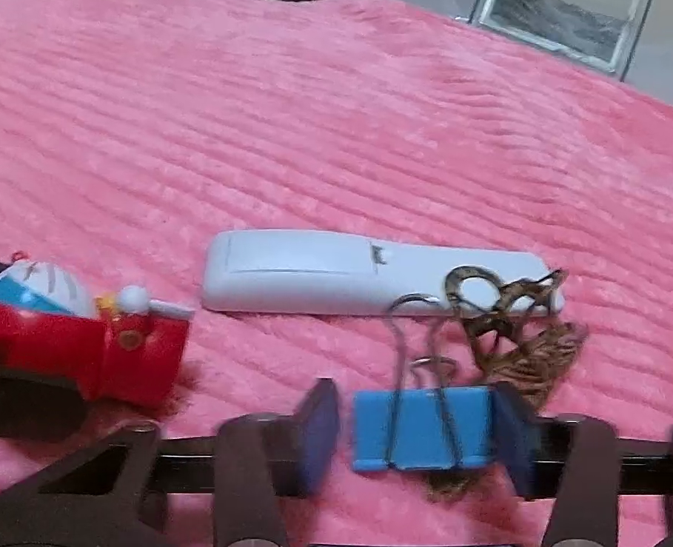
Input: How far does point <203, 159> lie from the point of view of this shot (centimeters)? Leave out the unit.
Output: 27.4
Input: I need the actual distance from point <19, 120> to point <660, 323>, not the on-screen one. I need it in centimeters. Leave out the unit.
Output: 36.0
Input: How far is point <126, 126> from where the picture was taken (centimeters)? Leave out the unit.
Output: 29.2
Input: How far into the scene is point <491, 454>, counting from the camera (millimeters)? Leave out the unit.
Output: 146
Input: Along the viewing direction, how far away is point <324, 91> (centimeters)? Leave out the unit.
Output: 36.7
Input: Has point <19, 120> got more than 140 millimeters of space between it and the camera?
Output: yes
